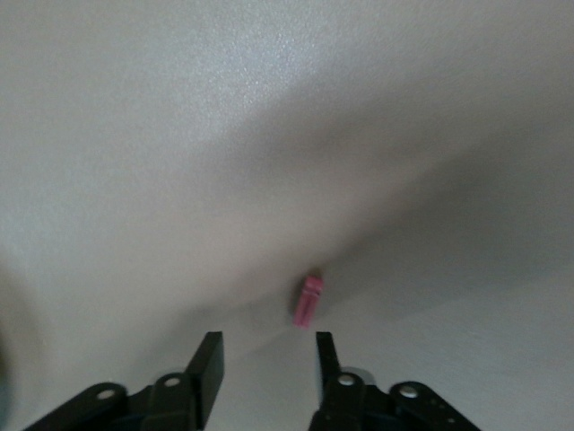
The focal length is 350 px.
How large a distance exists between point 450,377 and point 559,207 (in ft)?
0.316

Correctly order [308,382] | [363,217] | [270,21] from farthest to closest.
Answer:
1. [308,382]
2. [363,217]
3. [270,21]

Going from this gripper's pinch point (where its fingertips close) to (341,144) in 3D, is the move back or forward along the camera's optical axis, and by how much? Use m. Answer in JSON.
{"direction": "back", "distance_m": 0.020}

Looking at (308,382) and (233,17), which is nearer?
(233,17)

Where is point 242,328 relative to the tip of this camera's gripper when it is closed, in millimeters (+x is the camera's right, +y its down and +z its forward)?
(-14, -6, 15)

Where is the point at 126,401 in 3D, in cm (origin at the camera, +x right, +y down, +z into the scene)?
(-5.2, 5.8, 11.0)

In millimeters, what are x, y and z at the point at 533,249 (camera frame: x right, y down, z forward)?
(107, 13, 151)

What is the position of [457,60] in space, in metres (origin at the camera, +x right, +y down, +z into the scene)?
(0.064, -0.060, 0.131)

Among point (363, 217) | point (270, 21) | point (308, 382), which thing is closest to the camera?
point (270, 21)

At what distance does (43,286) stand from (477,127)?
0.732 ft

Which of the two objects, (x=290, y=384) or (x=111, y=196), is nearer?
(x=111, y=196)

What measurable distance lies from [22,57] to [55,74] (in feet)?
0.047

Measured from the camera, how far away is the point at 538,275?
0.506 ft

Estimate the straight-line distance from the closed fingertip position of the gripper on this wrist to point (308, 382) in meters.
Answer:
0.039

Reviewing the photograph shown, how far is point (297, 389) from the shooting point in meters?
0.188

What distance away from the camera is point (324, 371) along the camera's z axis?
0.409ft

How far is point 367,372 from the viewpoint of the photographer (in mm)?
179

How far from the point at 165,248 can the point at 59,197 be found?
5.6cm

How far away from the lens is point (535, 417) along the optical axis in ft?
0.586

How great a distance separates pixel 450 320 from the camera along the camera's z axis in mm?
166

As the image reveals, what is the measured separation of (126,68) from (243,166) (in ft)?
0.205

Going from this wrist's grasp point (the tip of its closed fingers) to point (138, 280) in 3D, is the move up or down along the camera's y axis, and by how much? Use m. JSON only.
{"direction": "up", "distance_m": 0.031}

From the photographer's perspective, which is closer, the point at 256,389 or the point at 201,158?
the point at 201,158

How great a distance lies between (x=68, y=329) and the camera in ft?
0.627

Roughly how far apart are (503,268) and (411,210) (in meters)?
0.051

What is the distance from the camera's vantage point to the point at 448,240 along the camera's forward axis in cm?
15.3

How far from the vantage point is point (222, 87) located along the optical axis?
142mm
